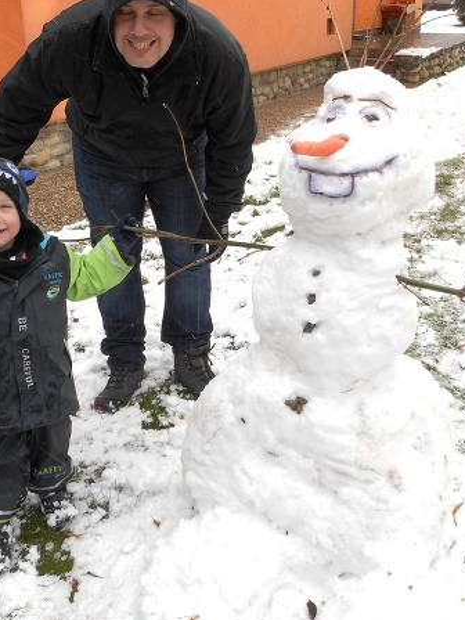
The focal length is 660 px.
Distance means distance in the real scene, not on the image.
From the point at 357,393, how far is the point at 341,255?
1.27ft

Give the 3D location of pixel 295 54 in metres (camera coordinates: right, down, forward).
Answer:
(0.94, -3.82, 9.72)

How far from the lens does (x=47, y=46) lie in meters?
2.27

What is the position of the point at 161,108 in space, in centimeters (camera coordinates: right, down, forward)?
(-25, -72, 233)

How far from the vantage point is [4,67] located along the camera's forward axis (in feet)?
17.9

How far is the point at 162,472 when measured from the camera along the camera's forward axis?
2.54 metres

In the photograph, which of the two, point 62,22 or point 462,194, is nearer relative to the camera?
point 62,22

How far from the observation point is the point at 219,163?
2.60 metres

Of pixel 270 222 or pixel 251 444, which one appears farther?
pixel 270 222

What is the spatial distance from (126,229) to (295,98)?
7.97m

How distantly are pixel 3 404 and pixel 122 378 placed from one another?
3.17 feet

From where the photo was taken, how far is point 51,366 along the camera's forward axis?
2.10 m

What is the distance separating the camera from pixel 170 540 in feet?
6.45

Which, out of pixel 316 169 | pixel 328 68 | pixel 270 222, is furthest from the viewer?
pixel 328 68

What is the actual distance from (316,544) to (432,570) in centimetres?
33

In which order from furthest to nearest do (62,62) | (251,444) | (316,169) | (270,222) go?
(270,222) → (62,62) → (251,444) → (316,169)

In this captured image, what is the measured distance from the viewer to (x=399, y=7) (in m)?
11.9

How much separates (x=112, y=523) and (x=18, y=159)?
1419mm

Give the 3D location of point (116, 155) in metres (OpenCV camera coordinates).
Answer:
(-0.45, -0.59, 2.51)

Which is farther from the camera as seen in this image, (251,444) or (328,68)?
(328,68)

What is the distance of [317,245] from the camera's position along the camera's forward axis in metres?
1.72

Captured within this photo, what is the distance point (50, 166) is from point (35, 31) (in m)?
1.14

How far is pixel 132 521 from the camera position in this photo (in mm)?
2331
